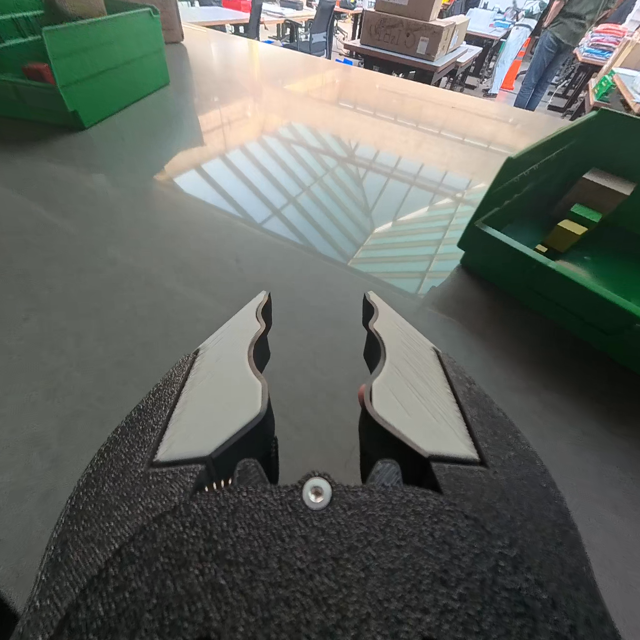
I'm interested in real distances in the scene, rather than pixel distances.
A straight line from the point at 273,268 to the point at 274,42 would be 528.0 centimeters long.
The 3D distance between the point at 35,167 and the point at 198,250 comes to 25.9 centimeters.
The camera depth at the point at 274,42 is 379.6 centimeters.
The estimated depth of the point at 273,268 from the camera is 25.8 centimeters.
